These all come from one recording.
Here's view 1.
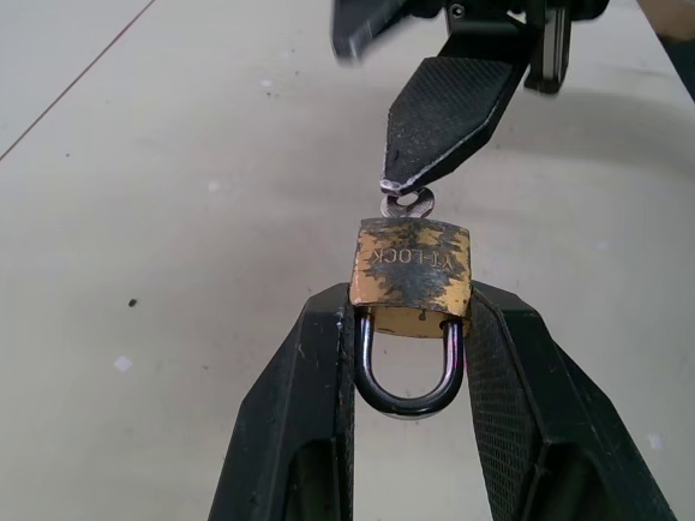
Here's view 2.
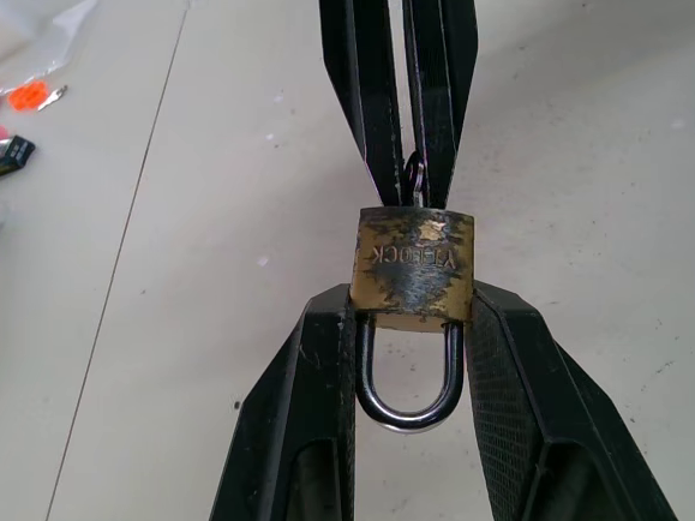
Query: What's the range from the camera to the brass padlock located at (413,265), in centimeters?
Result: 8.5 cm.
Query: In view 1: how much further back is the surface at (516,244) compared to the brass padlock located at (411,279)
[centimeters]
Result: 12.4 cm.
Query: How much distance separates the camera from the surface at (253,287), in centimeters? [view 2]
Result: 21.8 cm.
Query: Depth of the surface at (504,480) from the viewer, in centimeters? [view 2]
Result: 7.0 cm.
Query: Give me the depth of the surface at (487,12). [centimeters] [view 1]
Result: 13.4 cm.
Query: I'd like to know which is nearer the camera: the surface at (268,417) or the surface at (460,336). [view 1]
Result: The surface at (268,417).
